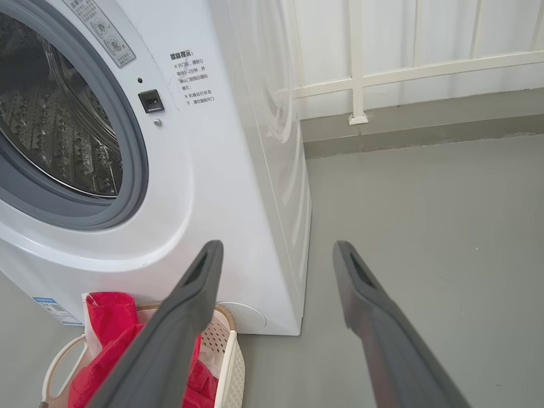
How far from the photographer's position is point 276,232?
1.268ft

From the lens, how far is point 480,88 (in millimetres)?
1157

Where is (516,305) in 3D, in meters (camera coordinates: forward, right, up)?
(0.489, 0.446, -0.184)

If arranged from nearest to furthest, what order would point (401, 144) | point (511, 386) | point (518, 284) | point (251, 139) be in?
1. point (251, 139)
2. point (511, 386)
3. point (518, 284)
4. point (401, 144)

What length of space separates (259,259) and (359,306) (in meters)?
0.323

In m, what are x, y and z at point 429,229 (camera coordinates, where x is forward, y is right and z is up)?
(0.695, 0.390, -0.065)

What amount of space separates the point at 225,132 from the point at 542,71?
1.398 metres

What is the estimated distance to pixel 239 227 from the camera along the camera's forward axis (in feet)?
1.200

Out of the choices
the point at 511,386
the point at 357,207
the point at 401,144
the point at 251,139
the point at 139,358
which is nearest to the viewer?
the point at 139,358

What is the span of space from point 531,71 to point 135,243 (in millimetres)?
1483

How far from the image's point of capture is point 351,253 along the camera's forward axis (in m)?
0.101

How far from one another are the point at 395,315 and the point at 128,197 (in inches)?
15.41

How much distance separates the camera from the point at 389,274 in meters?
0.608

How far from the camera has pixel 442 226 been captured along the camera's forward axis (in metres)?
0.696

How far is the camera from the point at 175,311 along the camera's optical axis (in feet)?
0.238

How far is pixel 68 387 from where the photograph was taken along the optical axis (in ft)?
1.362

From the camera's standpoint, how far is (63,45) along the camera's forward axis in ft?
0.924

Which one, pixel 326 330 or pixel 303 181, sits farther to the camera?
pixel 303 181

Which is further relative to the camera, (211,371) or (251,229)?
(211,371)

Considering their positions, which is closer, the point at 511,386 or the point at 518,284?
the point at 511,386

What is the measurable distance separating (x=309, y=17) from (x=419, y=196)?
0.774 meters

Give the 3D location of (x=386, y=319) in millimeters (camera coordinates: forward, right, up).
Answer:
(71, 30, -30)

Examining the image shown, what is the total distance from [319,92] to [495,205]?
744 millimetres
